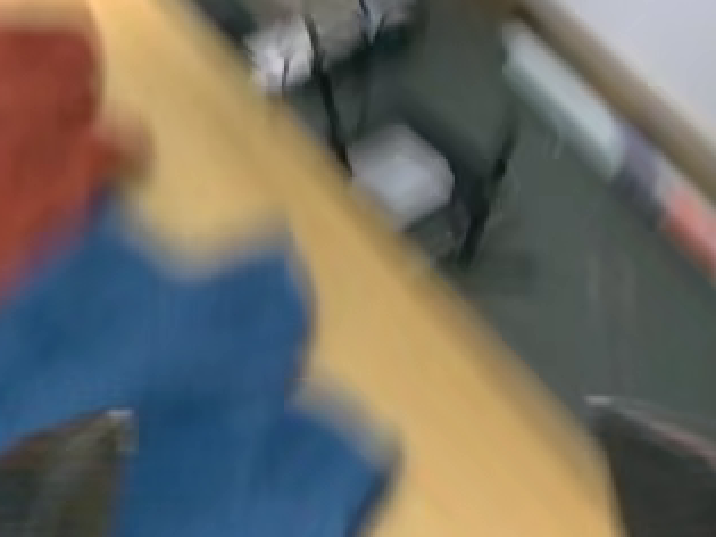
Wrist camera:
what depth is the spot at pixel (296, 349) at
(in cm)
30.0 cm
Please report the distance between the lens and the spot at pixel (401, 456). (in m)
0.278 m
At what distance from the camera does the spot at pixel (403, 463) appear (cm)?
27.7 cm
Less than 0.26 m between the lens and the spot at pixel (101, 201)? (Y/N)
N
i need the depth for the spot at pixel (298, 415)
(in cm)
28.7 cm
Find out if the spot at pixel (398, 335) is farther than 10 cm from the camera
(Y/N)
Y
